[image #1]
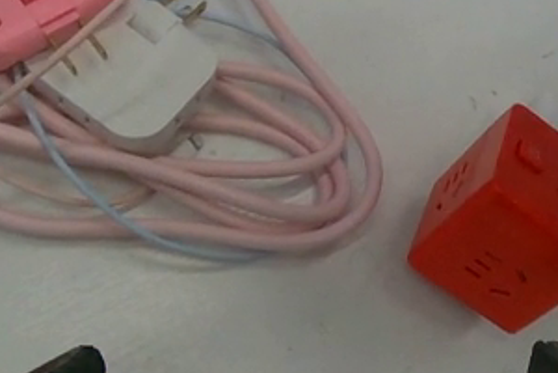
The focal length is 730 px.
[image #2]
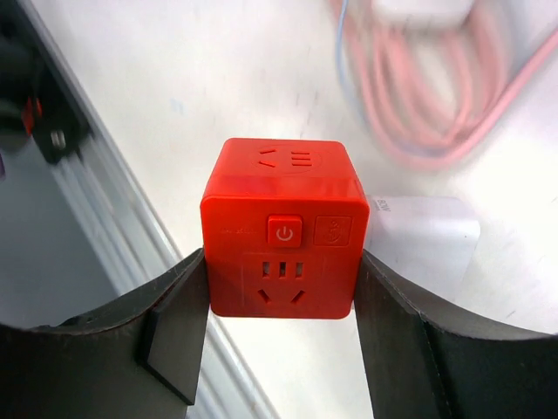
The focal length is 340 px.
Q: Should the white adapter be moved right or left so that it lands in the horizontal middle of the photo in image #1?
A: right
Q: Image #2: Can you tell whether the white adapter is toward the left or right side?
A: right
